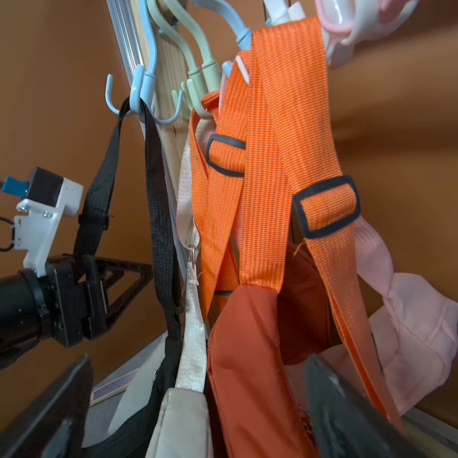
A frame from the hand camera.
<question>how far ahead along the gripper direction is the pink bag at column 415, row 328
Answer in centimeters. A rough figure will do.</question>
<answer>12 centimeters</answer>
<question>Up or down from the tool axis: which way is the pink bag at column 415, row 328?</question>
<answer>down</answer>
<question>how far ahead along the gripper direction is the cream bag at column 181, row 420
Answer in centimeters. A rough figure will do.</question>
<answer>9 centimeters</answer>
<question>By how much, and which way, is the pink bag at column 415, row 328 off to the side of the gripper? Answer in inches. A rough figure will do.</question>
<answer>8 inches to the right</answer>
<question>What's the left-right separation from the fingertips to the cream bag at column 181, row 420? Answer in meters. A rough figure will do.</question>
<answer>0.02 meters to the left</answer>
